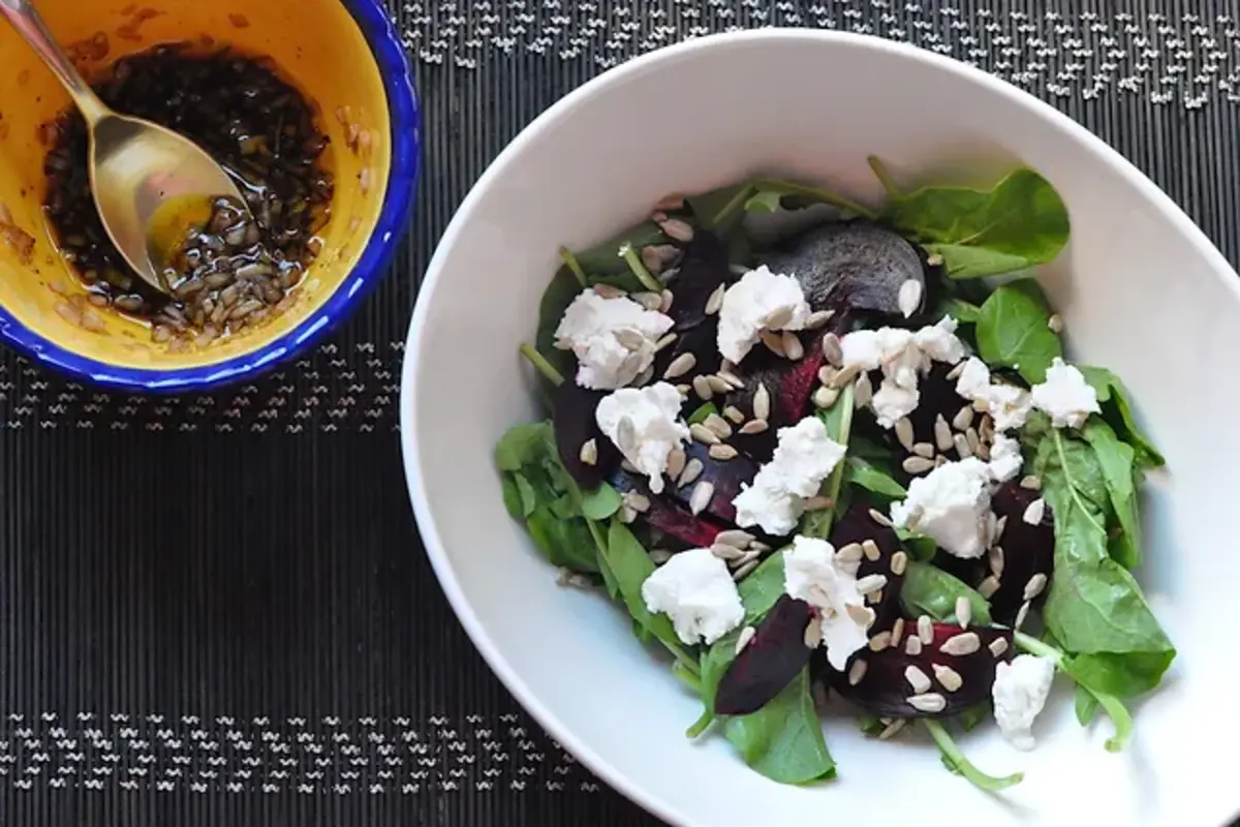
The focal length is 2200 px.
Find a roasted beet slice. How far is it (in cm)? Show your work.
Location: (926, 671)
Edges: (837, 691), (1011, 653)
Apparent size = √((1011 - 837)² + (691 - 653)²) = 178 px
Real size ≈ 4.8 cm
Distance from the camera = focal length · real size / apparent size = 2200 · 4.8 / 178 = 59.3 cm
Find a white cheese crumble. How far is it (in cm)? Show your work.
Location: (829, 596)
Edges: (800, 537), (856, 651)
Apparent size = √((856 - 800)² + (651 - 537)²) = 127 px
Real size ≈ 3.4 cm
Distance from the camera = focal length · real size / apparent size = 2200 · 3.4 / 127 = 58.9 cm
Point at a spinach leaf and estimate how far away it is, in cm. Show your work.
Location: (1092, 576)
Edges: (1043, 417), (1127, 695)
Apparent size = √((1127 - 1043)² + (695 - 417)²) = 290 px
Real size ≈ 7.7 cm
Distance from the camera = focal length · real size / apparent size = 2200 · 7.7 / 290 = 58.4 cm
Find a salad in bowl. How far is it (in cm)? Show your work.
Location: (841, 466)
Edges: (553, 283), (1164, 670)
Apparent size = √((1164 - 553)² + (670 - 283)²) = 723 px
Real size ≈ 19.6 cm
Distance from the camera = focal length · real size / apparent size = 2200 · 19.6 / 723 = 59.6 cm
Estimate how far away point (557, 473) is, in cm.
60.5
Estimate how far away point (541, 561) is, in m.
0.612
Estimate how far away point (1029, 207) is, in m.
0.595
